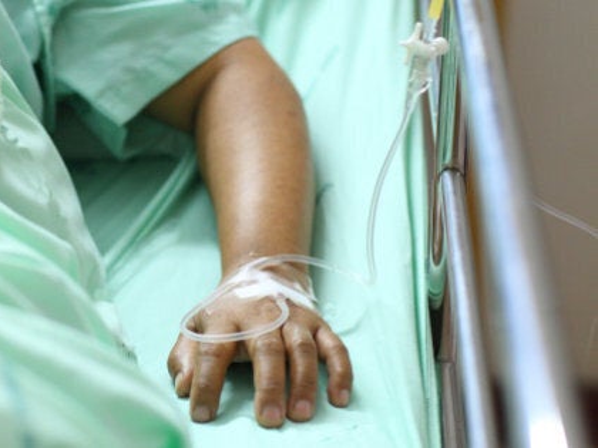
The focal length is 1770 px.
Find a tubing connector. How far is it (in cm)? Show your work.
Location: (422, 56)
Edges: (417, 88), (422, 24)
Size in pixels = √((422 − 417)² + (88 − 24)²) = 64 px
True size ≈ 4.2 cm
Depth = focal length × true size / size in pixels = 1770 × 4.2 / 64 = 116.2 cm
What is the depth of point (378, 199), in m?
1.23
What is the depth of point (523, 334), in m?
0.71
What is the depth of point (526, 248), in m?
0.74
